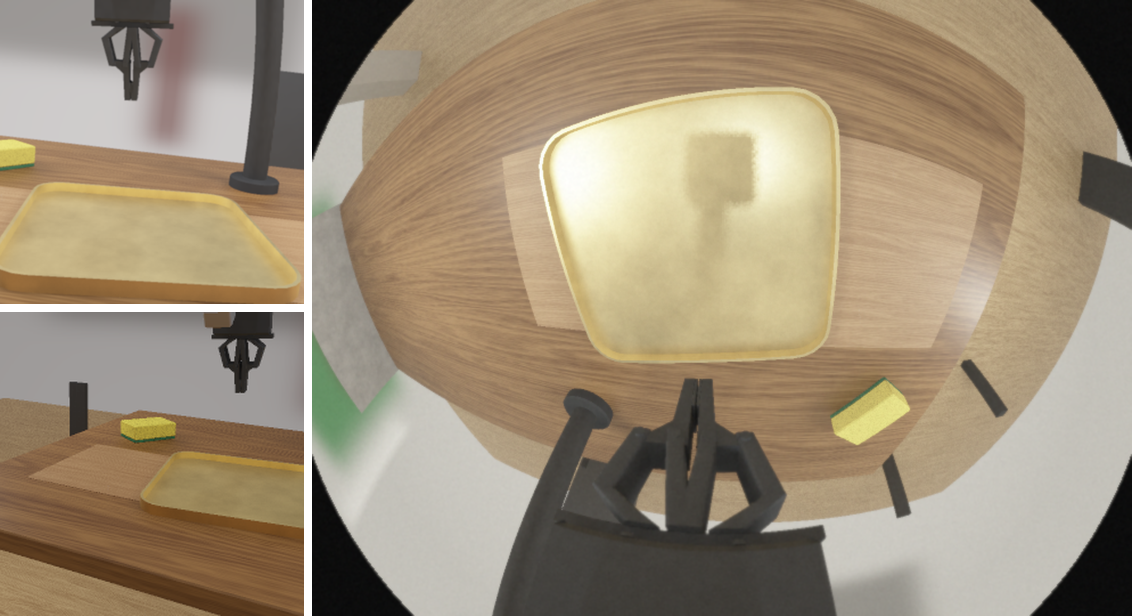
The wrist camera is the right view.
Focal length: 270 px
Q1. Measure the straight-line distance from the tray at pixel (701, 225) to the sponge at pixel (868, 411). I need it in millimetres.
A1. roughly 329 millimetres

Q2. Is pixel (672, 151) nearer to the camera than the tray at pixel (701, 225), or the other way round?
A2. Should be pixel (672, 151).

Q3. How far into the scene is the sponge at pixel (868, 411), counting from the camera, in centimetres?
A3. About 32.3 centimetres from the camera.

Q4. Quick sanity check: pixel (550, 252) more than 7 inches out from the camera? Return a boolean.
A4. true

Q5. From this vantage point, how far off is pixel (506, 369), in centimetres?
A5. About 39.5 centimetres.

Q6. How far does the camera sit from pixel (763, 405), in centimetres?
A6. It's about 37.4 centimetres away.

